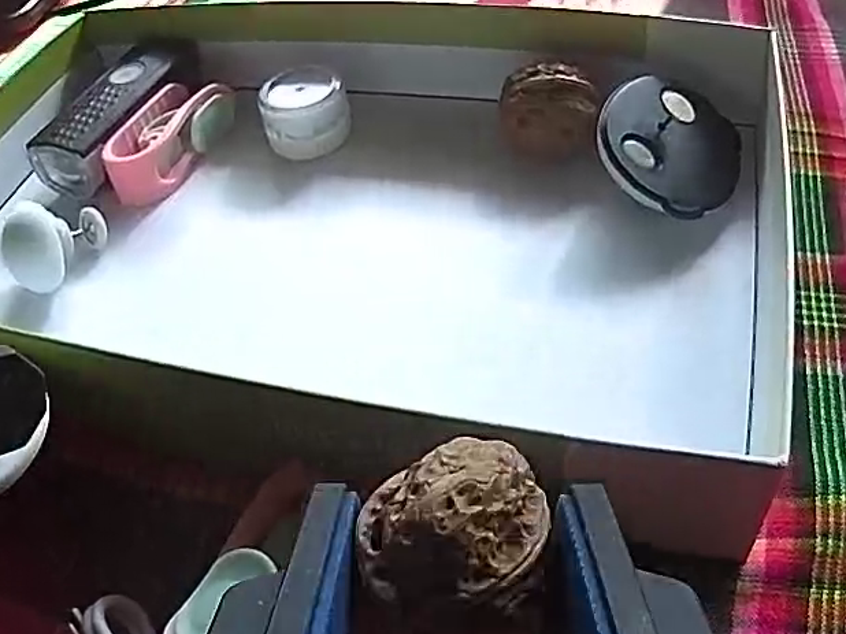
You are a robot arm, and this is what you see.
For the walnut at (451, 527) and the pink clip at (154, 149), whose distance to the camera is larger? the pink clip
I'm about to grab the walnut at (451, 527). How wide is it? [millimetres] 25 mm
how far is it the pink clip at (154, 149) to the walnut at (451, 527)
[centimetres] 18 cm
